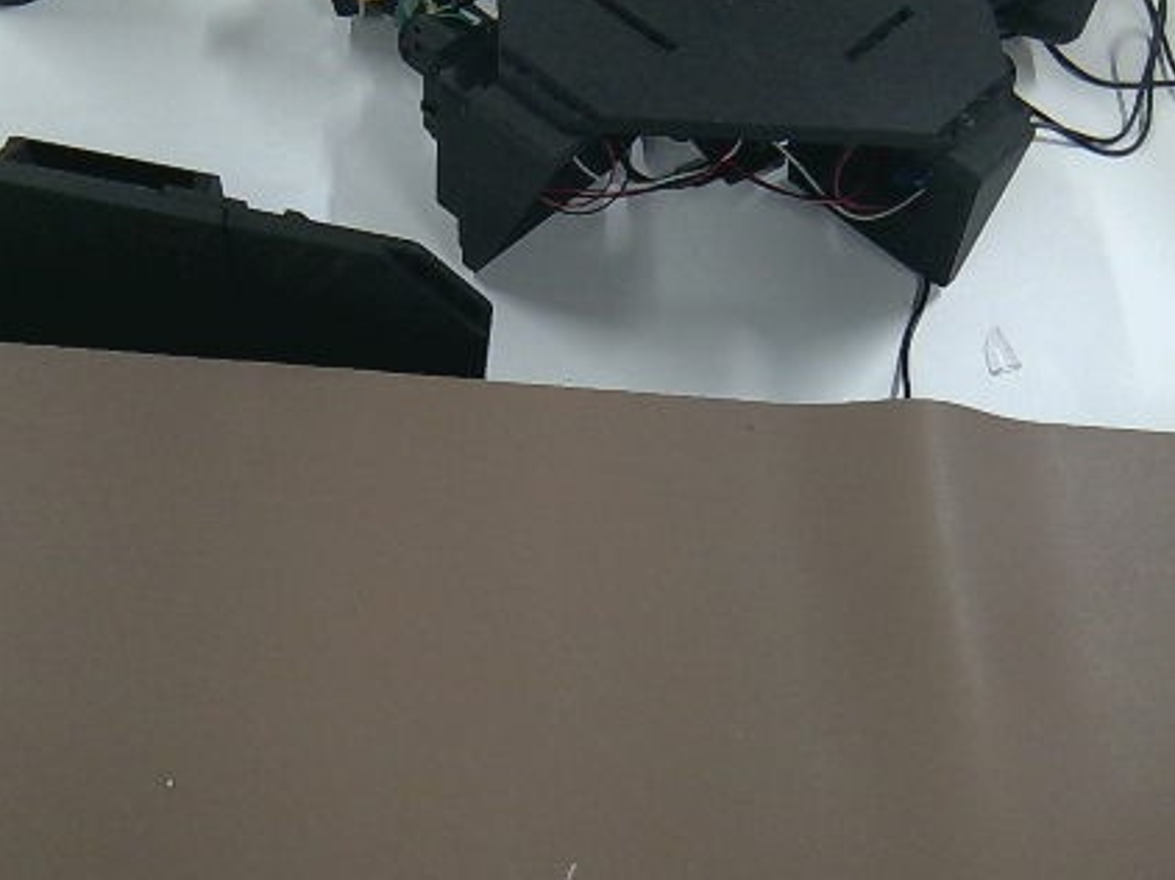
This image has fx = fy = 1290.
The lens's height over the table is 0.469 m.
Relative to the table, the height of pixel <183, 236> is 0.037 m.
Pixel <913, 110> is 0.024 m above the table.
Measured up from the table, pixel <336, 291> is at 0.018 m.
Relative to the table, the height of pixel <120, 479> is 0.000 m.
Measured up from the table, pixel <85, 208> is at 0.043 m.
